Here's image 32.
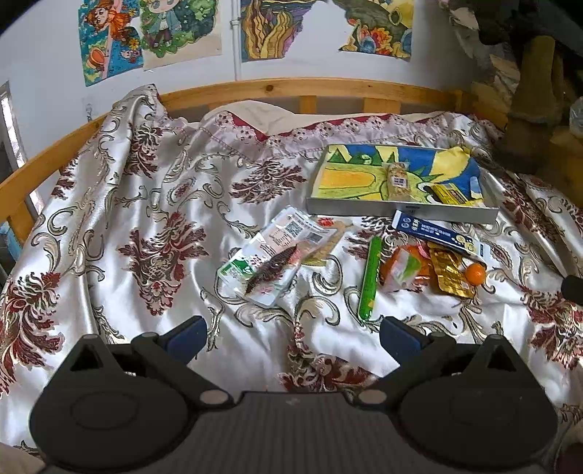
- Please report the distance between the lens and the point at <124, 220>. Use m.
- 0.373 m
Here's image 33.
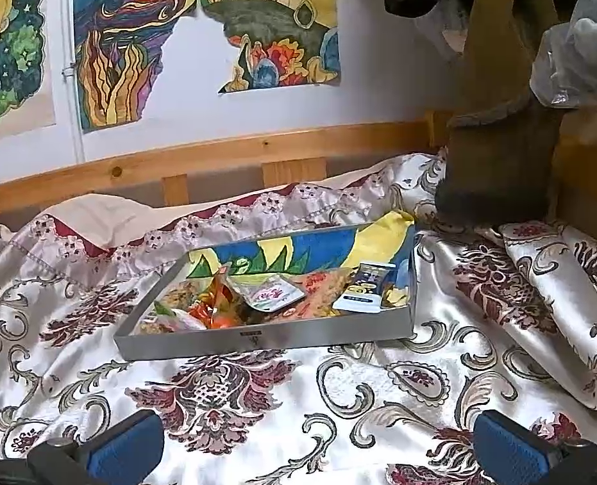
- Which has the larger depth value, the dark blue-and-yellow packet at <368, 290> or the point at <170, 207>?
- the point at <170, 207>
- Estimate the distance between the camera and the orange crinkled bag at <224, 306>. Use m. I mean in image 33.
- 0.547 m
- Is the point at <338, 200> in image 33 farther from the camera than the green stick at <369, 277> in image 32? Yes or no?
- yes
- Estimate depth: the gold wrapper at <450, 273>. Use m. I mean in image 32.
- 0.332 m
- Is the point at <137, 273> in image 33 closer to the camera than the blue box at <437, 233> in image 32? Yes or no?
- no
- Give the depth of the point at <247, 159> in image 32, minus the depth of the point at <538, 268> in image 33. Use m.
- 0.221 m
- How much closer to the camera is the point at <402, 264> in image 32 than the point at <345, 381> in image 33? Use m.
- 0.104 m
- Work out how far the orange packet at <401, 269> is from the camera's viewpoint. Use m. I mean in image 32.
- 0.320 m
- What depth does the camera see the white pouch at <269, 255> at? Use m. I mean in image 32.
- 0.365 m
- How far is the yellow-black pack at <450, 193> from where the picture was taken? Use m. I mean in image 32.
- 0.448 m
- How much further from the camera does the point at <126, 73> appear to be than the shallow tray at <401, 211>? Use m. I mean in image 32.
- 0.171 m
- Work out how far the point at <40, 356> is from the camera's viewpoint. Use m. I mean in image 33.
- 0.566 m
